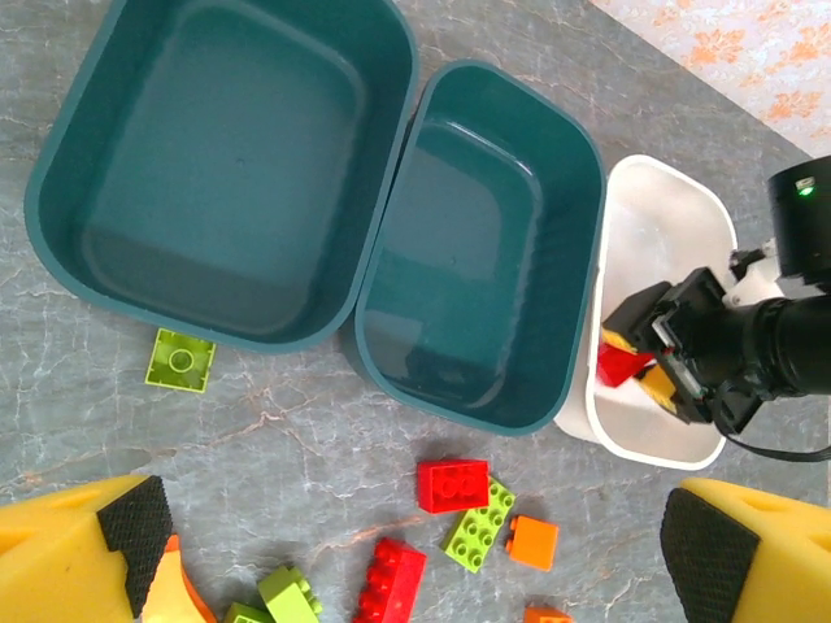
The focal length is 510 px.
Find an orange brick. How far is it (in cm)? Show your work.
Location: (533, 545)
Endpoints: (526, 564), (538, 520)
Span in the image = √((538 - 526)² + (564 - 520)²) = 46 px
Physical span ≈ 3.2 cm
Distance from the camera = focal length × physical span / span in the image = 510 × 3.2 / 46 = 35.5 cm
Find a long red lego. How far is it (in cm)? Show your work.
Location: (396, 570)
Endpoints: (366, 579), (417, 594)
Span in the image = √((417 - 366)² + (594 - 579)²) = 53 px
Physical span ≈ 3.5 cm
Distance from the camera = focal length × physical span / span in the image = 510 × 3.5 / 53 = 33.7 cm
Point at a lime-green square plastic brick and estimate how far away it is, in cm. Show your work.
Location: (471, 537)
Endpoints: (458, 561), (505, 488)
Span in the image = √((505 - 458)² + (561 - 488)²) = 87 px
Physical span ≈ 6.3 cm
Distance from the camera = focal length × physical span / span in the image = 510 × 6.3 / 87 = 36.9 cm
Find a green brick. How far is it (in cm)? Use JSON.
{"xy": [287, 593], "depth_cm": 28.9}
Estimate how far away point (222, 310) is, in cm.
31.8
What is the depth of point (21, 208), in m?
0.28
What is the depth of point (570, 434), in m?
0.42
